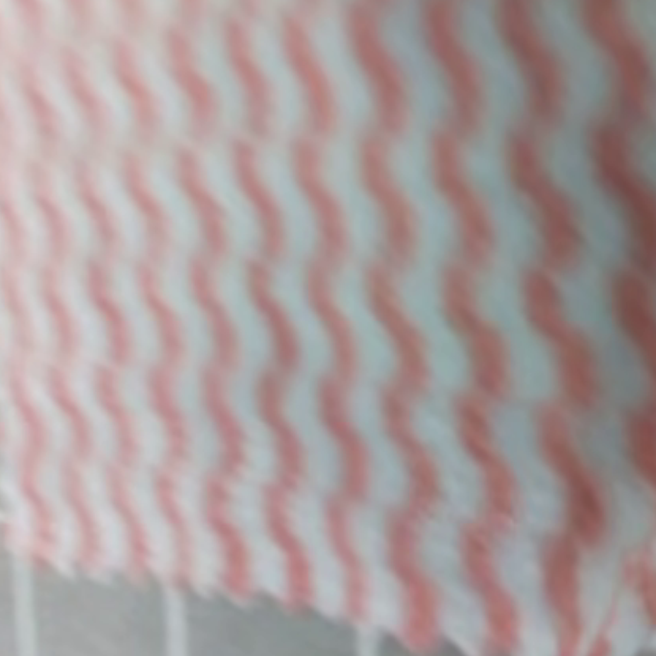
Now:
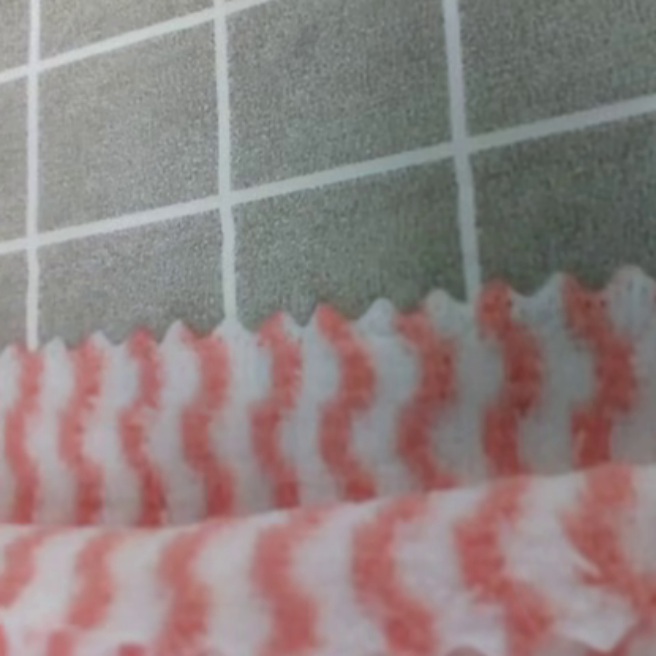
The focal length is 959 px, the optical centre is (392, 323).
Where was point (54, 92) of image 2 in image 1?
out of view
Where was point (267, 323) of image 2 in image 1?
out of view
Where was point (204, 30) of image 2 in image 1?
out of view
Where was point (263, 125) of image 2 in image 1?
out of view
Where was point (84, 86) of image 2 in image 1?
out of view
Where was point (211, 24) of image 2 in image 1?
out of view
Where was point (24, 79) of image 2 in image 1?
out of view
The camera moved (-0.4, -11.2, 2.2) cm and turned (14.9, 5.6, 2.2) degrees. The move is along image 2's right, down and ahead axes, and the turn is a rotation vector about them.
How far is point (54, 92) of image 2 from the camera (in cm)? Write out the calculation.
Same point in image 1: out of view, so can't triangulate
Depth ≈ 20.4 cm
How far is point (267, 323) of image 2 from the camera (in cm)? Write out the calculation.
Same point in image 1: out of view, so can't triangulate
Depth ≈ 17.3 cm
